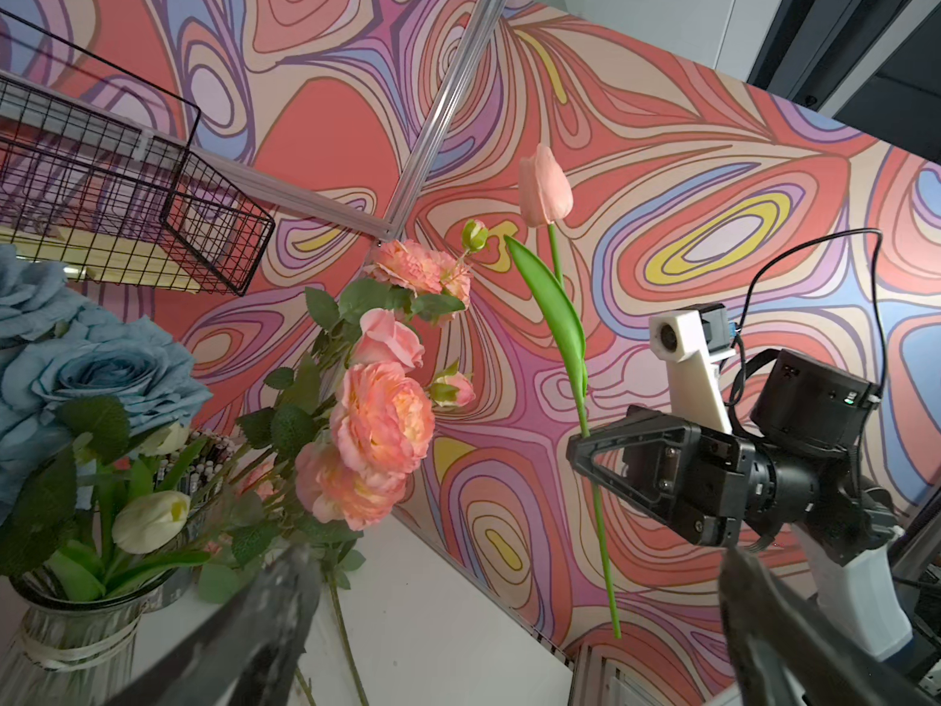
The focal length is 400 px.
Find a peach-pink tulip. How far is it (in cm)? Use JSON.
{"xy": [545, 189], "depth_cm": 25.0}
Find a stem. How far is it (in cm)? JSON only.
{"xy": [357, 669], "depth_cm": 52.4}
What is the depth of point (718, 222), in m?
0.666
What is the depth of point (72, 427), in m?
0.200
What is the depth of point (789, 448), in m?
0.313
